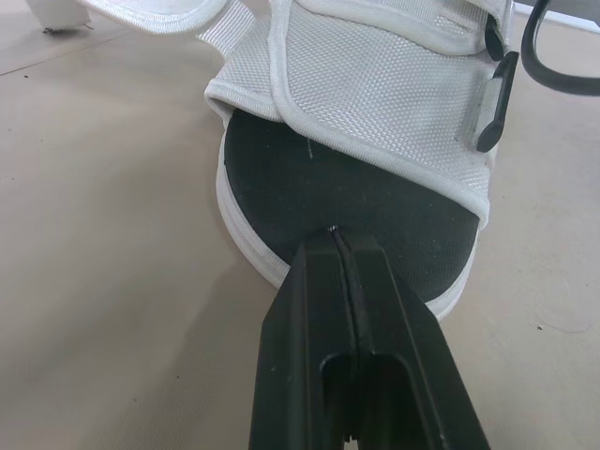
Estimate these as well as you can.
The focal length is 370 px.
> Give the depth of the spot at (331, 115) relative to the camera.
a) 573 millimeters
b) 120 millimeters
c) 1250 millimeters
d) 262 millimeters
b)
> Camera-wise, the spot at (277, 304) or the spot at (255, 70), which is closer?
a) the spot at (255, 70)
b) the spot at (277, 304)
b)
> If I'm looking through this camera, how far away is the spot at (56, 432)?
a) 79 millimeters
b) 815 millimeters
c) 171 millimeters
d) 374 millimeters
a)
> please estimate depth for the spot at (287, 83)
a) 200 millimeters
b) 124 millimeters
b)
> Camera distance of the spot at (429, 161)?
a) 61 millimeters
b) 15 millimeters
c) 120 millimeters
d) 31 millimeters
c)
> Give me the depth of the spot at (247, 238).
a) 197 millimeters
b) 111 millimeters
b)
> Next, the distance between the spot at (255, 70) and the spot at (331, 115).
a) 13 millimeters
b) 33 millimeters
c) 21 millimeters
b)
